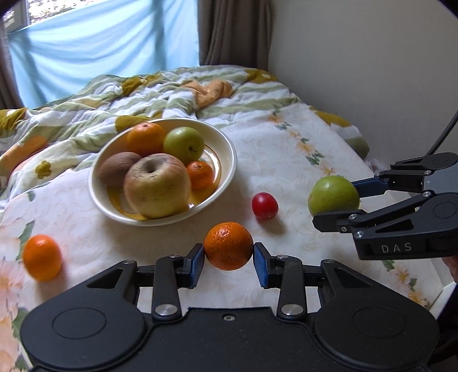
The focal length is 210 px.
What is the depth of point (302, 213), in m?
0.256
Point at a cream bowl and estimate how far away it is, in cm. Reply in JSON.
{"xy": [229, 160], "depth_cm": 26.9}
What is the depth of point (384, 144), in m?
0.655
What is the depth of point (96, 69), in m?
1.000
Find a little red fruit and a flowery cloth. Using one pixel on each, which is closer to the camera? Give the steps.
Little red fruit: pixel (265, 205), depth: about 23.6 cm
Flowery cloth: pixel (286, 160), depth: about 31.6 cm
Compare the depths: 23.6 < 31.6
Closer: little red fruit
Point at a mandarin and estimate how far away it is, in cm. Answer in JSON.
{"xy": [228, 245], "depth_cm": 13.9}
